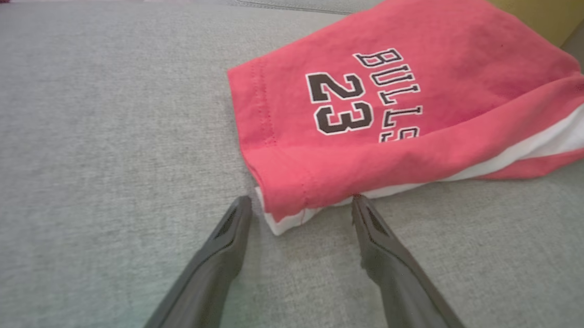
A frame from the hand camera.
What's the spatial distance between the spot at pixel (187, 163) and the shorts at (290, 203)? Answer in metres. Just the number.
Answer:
0.052
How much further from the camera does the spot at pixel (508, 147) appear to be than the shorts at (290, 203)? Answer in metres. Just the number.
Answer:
0.037
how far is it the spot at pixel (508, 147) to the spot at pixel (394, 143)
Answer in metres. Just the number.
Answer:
0.078
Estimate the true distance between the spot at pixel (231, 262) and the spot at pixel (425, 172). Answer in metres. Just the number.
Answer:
0.091
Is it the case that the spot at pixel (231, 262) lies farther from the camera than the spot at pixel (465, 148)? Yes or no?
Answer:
No
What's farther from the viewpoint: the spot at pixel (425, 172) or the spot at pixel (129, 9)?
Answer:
spot at pixel (129, 9)
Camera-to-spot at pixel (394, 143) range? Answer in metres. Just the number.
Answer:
0.111
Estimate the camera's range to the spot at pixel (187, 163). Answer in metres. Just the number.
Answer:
0.115
